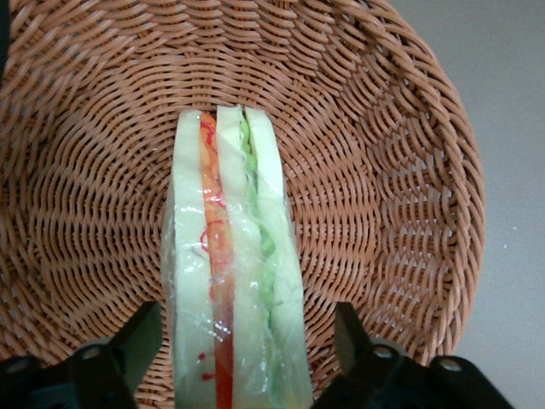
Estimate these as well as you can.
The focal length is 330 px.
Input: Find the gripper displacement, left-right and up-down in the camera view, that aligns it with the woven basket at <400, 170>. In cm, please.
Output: 8.5 centimetres right, 6.9 centimetres up.
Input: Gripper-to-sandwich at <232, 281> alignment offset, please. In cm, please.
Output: 0.3 centimetres left, 3.3 centimetres up.
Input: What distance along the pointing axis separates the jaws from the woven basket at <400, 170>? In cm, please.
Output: Around 3.7 centimetres.
